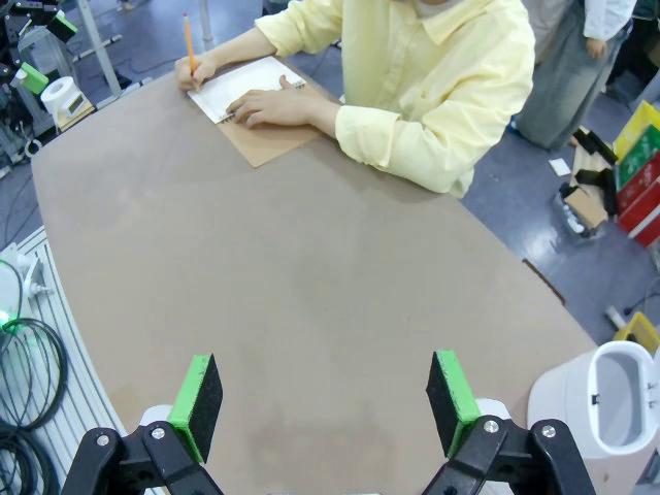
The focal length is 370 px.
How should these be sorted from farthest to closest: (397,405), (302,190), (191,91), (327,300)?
(191,91)
(302,190)
(327,300)
(397,405)

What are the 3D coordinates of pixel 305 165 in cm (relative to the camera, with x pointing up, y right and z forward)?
(15.0, -4.0, 60.2)

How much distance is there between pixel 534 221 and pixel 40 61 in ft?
10.352

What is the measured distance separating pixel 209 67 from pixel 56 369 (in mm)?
662

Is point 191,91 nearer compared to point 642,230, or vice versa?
point 191,91

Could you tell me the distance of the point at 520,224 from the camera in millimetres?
1712

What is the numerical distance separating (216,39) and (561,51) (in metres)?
2.298

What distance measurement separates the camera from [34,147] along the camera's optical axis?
66.75 inches

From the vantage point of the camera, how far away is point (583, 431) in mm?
307

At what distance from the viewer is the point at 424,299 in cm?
50.0

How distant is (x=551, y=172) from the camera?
190.6cm

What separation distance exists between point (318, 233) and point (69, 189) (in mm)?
474

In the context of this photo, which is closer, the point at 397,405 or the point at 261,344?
the point at 397,405

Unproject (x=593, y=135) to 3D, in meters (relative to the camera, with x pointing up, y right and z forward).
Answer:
(0.817, 1.767, 1.980)

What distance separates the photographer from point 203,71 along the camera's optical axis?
25.75 inches

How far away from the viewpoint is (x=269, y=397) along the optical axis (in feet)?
1.406

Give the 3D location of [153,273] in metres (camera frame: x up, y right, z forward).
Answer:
(-0.024, -0.255, 0.497)

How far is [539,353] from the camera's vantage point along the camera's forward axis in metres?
0.467

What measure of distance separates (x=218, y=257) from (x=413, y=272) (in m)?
0.276

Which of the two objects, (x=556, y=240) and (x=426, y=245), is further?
(x=556, y=240)

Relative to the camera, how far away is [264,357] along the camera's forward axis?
453mm

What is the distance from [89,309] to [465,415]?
21.21 inches

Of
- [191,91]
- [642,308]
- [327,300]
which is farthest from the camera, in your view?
[642,308]
